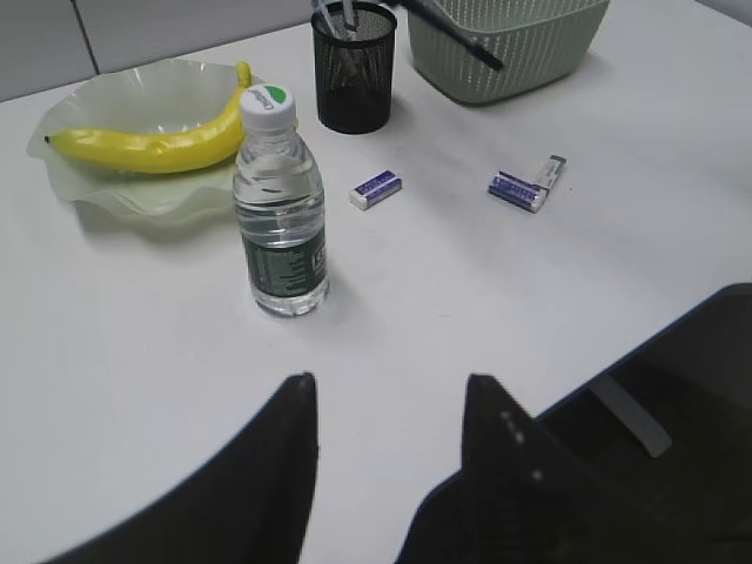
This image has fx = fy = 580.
Prompt: A curtain is lowered over the photo from its top edge. Which of the white cap @ x=267, y=105 or the bottle @ x=277, y=190 gets covered first?
Response: The white cap

Prompt: From the camera's perspective, should a hand pushing the bottle @ x=277, y=190 sideways away from the gripper start on its right or left side?
Response: Right

